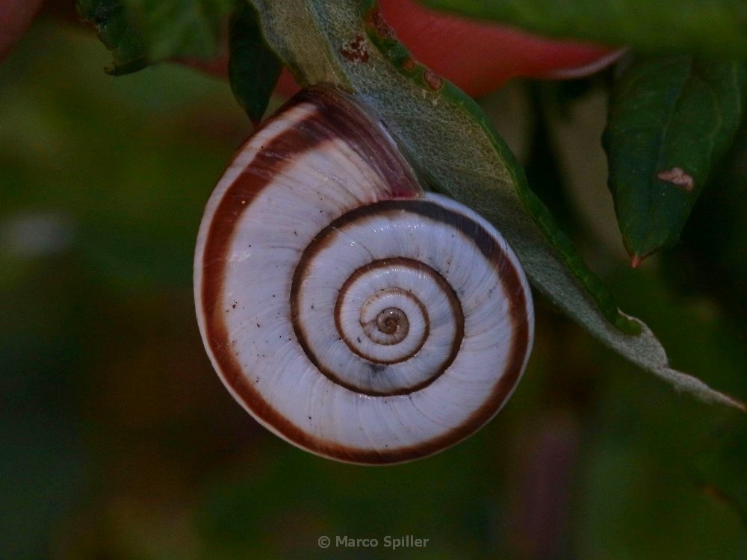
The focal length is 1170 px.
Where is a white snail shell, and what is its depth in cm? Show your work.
Pixel: (355, 291)
Edge pixels: (248, 142), (460, 437)
Span in the image = √((460 - 248)² + (437 - 142)²) = 363 px
Physical span ≈ 1.6 cm
Distance from the camera = focal length × physical span / span in the image = 1170 × 1.6 / 363 = 5.2 cm
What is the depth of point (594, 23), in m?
0.043
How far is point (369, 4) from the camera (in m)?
0.047
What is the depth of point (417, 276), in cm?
5.1
